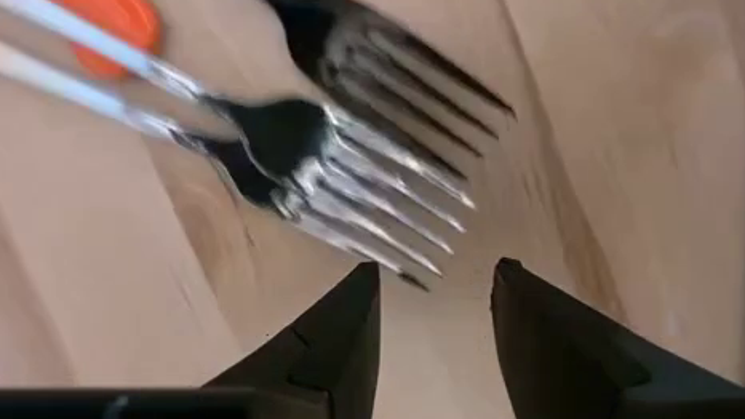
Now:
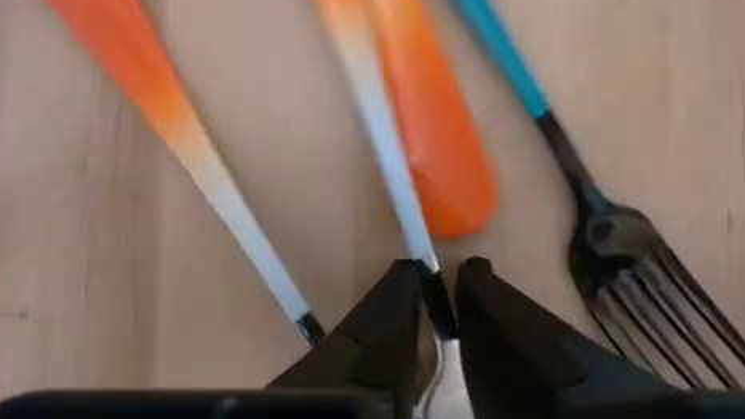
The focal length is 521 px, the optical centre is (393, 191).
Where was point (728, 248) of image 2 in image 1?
out of view
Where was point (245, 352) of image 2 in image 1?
[88, 231]
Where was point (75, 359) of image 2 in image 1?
out of view
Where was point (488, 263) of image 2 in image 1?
on the gripper
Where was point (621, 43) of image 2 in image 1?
out of view
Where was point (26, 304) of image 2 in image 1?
out of view
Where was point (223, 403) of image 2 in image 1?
on the gripper
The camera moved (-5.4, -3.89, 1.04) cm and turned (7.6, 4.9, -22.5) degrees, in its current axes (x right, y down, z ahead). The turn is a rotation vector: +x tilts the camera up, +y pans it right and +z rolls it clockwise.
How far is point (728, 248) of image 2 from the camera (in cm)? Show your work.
Same point in image 1: out of view, so can't triangulate
Estimated depth ≈ 11.0 cm
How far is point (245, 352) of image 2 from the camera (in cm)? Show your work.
Same point in image 1: (88, 231)
Lens distortion: small
Corrected for the turn = (88, 231) rotated by (-7.6, -4.9, 22.5) degrees = (19, 167)
Parallax in x = 19 - 245 = -226 px
Pixels from centre = 19 - 393 = -374 px
Depth = (focal length · move right - pixels from centre · move ahead) / parallax = (521 · (-5.4) - (-374) · 1.04) / (-226) = (-2813.4 - (-388.96)) / (-226) = -2424.44 / (-226) = 10.7 cm
